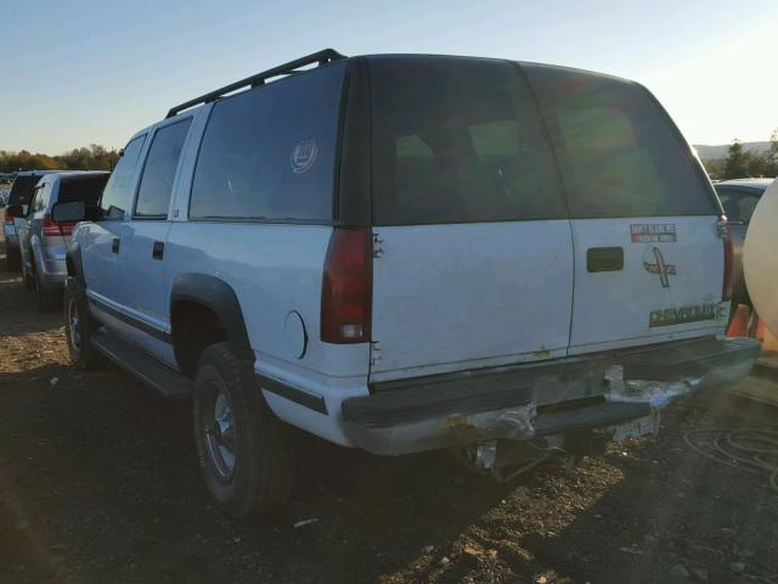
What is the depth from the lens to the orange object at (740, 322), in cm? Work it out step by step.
Opposite edges: (742, 304), (737, 337)
Actual size parallel to the image plane ≈ 28.6 cm
Size in pixels = sqrt((742 - 737)^2 + (337 - 304)^2) = 33 px
Focal length ≈ 710 px
Distance from the camera = focal length * actual size / size in pixels = 710 * 28.6 / 33 = 615.3 cm
